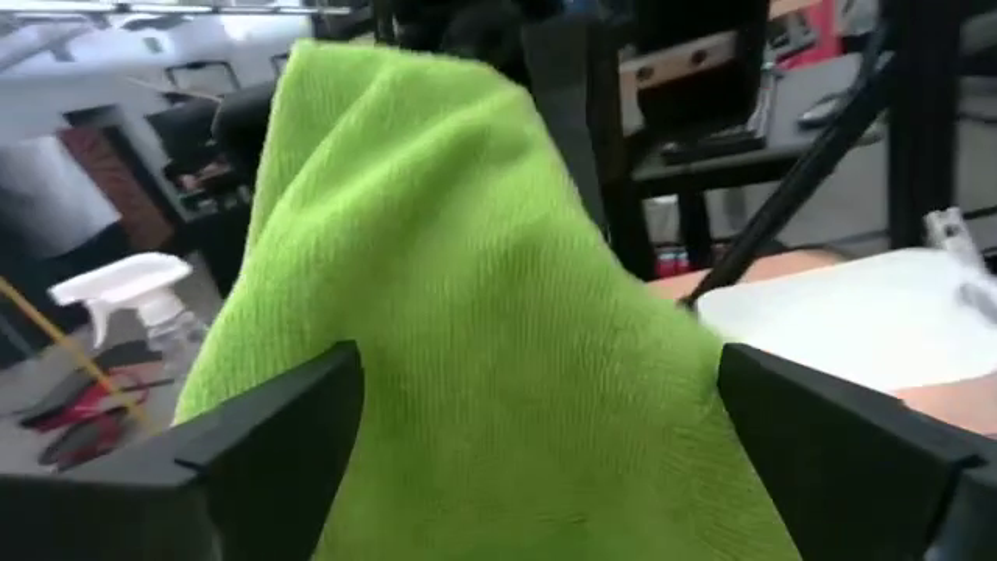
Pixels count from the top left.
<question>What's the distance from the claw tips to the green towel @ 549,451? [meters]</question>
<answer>Measured at the fingertips, my distance to the green towel @ 549,451 is 0.016 m.</answer>
